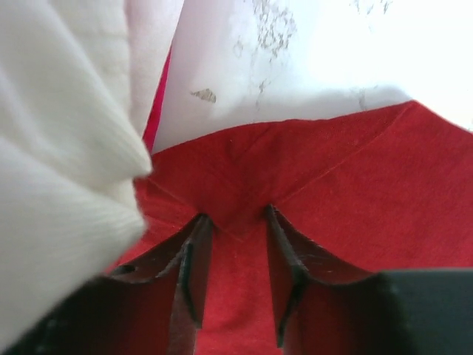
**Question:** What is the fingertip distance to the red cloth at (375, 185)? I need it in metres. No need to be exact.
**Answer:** 0.08

